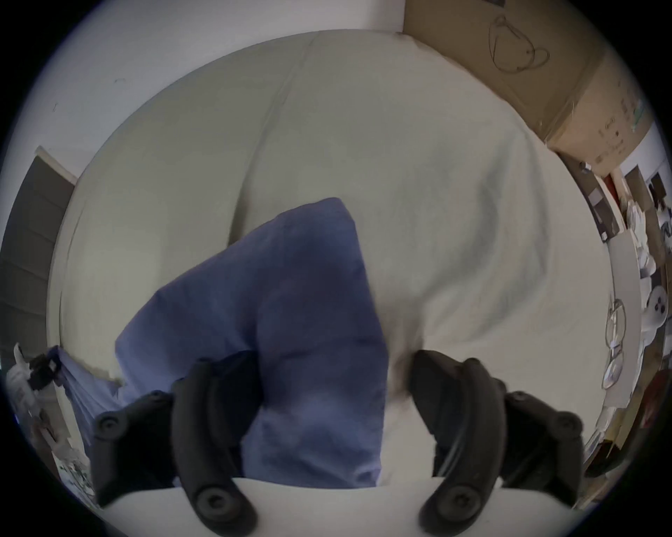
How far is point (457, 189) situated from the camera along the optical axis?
0.110 meters

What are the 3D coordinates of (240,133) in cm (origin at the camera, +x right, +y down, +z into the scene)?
(-8.1, -11.6, 13.2)

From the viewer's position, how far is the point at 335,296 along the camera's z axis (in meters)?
0.101

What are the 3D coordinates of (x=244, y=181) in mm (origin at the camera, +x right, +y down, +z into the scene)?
(-62, -59, 116)

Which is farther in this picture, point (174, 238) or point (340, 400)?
point (174, 238)

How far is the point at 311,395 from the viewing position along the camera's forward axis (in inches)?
3.46

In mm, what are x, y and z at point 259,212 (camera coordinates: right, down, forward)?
(-45, -33, 109)

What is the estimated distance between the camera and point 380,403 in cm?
8.9

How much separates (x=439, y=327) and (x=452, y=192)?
85mm

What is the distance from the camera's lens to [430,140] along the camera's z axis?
12.2cm

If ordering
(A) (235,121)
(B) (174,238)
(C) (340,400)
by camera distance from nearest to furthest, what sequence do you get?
(C) (340,400), (B) (174,238), (A) (235,121)

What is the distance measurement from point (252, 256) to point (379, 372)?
0.301 ft

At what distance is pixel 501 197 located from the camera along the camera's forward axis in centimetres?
10.9

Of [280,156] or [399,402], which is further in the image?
[280,156]

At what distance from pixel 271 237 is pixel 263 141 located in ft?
0.281

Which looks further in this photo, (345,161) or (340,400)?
(345,161)

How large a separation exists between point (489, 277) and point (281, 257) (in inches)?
4.77

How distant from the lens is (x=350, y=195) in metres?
0.110

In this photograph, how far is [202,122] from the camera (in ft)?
0.486

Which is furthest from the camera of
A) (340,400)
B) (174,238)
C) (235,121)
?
(235,121)

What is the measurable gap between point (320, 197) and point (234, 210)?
0.178 feet

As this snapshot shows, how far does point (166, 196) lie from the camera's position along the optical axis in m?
0.120

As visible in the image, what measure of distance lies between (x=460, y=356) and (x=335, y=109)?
200mm
